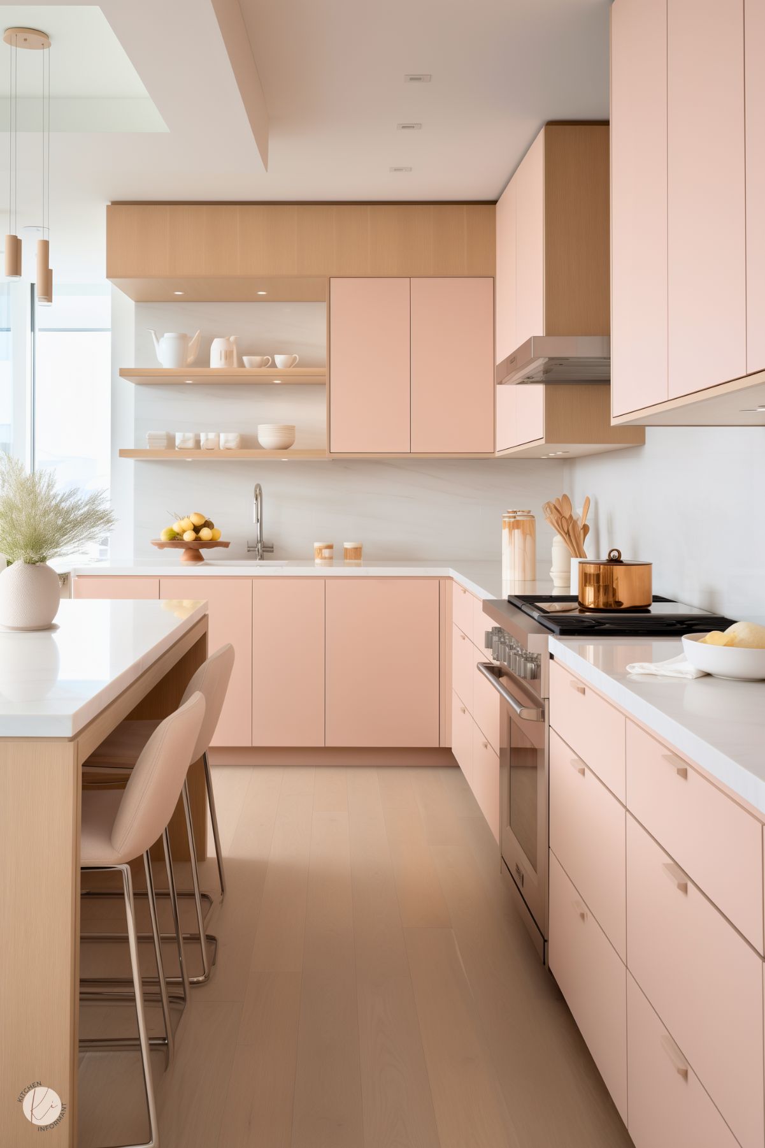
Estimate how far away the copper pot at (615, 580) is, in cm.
269.5
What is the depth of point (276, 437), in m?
4.672
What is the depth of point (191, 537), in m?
4.570
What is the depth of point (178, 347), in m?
4.625
